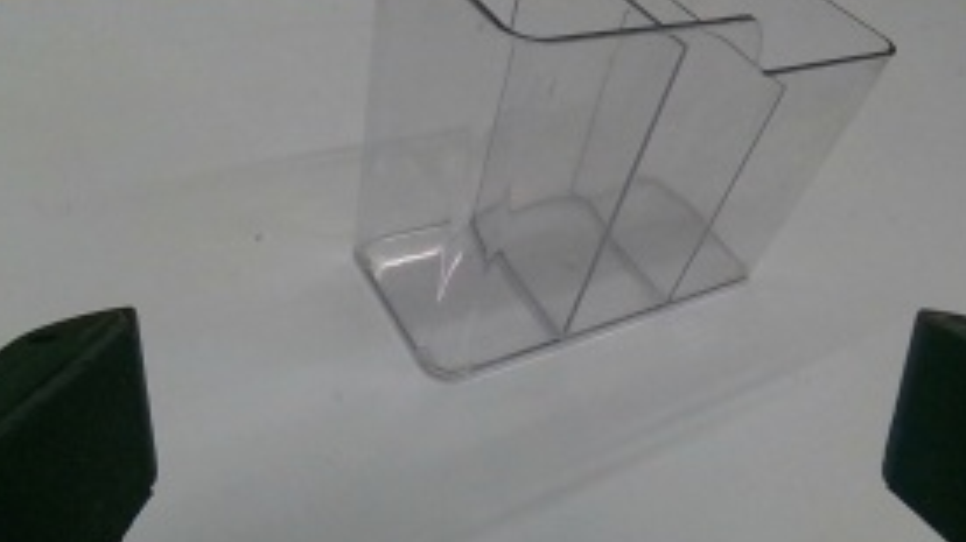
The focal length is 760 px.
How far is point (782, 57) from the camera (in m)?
0.223
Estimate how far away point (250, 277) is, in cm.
22.1
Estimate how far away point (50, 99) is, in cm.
25.9
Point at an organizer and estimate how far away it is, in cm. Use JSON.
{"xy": [621, 75], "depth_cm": 15.2}
